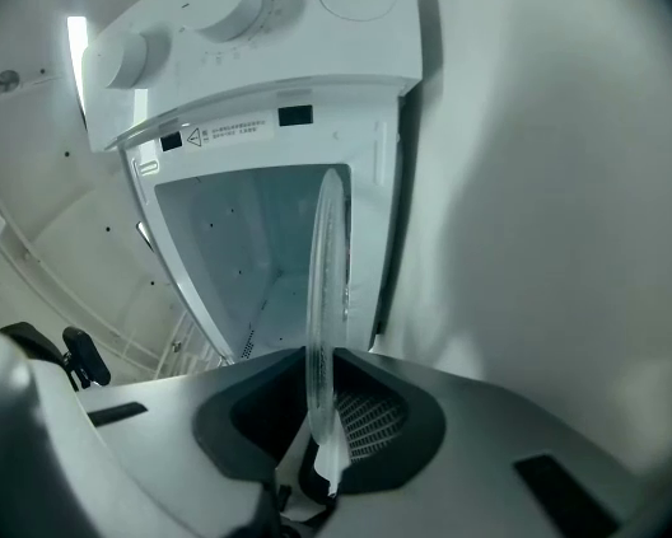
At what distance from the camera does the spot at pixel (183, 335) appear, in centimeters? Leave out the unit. 250.3
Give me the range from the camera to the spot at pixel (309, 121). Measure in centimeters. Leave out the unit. 10.1
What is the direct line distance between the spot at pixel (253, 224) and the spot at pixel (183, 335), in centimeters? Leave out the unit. 332.9
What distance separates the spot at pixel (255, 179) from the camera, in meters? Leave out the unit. 0.341
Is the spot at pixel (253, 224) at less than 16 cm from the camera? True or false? false
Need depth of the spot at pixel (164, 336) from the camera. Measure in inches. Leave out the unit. 96.7
